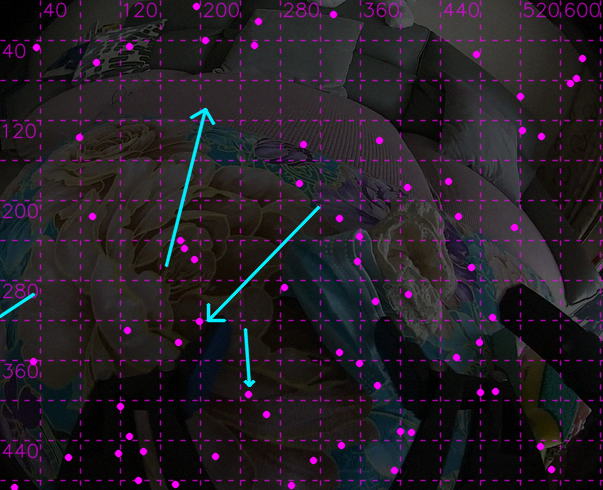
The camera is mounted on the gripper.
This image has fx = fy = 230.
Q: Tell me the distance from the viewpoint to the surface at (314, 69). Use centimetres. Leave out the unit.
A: 50.0
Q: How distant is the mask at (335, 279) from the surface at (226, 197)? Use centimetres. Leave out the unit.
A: 11.9
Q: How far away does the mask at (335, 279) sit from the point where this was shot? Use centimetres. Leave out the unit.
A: 10.7
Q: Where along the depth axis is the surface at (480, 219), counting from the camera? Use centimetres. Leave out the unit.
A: 35.4
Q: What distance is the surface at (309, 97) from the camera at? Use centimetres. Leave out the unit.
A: 43.0
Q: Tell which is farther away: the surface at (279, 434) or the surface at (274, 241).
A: surface at (274, 241)
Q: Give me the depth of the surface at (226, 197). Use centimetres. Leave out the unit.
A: 17.7
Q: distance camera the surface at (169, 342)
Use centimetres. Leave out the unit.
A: 10.3
